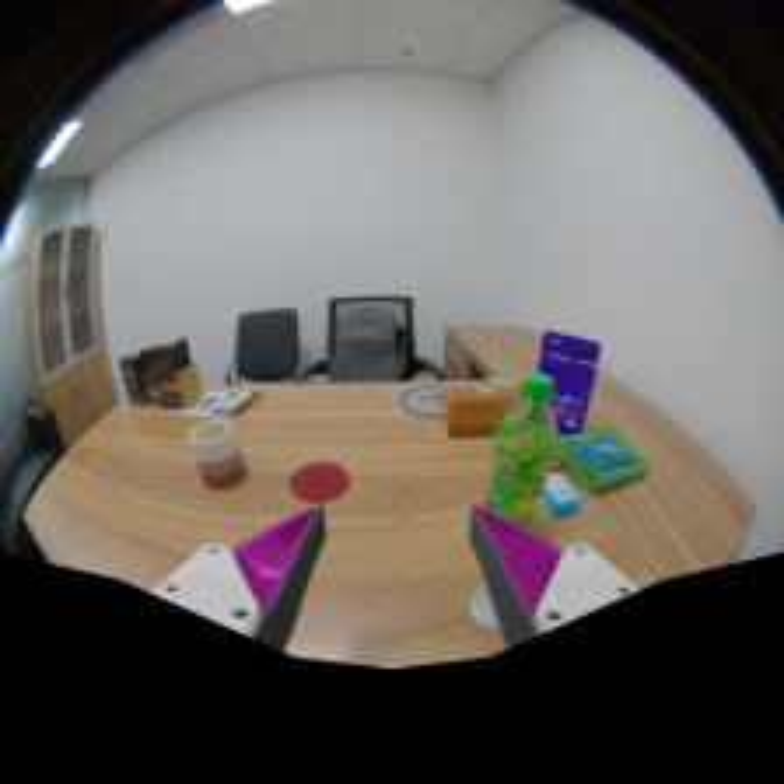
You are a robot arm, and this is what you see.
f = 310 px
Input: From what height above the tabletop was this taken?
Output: It's 28.8 centimeters up.
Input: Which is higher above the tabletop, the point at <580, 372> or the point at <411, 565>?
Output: The point at <580, 372> is higher.
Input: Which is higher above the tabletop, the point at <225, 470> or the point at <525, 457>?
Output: It's the point at <525, 457>.
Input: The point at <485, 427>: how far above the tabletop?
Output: It's 2.2 centimeters up.
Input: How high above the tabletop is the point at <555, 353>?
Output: It's 15.1 centimeters up.
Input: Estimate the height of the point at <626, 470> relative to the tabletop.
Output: It's 2.9 centimeters up.
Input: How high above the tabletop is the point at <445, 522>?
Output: Its height is 0.0 centimeters.
